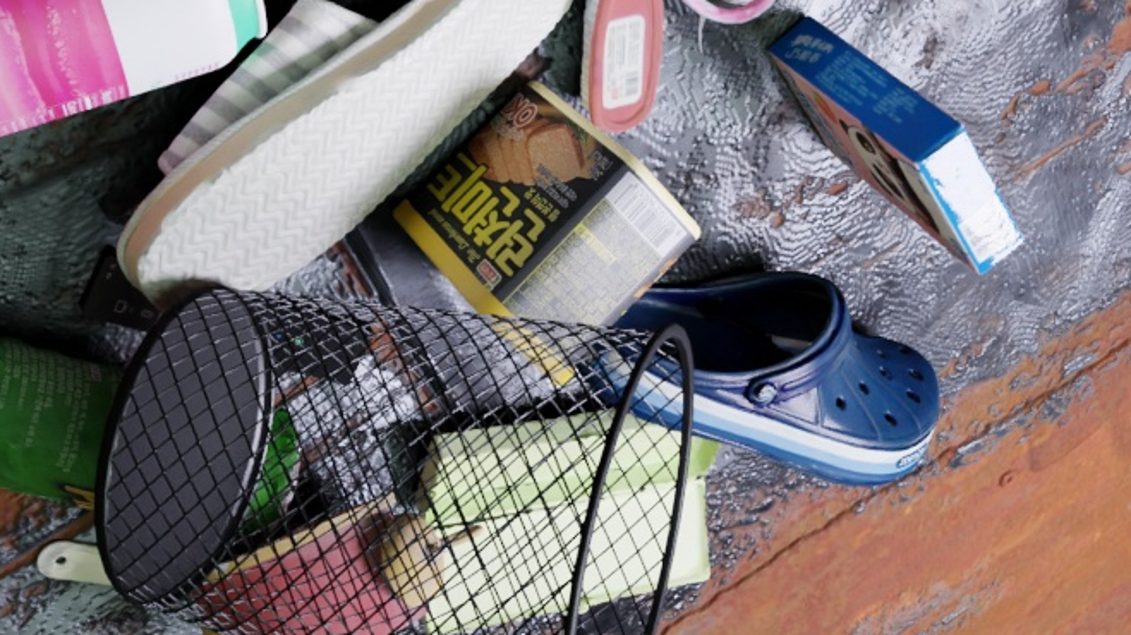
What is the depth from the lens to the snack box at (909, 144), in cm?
82.4
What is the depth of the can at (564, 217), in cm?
77.7
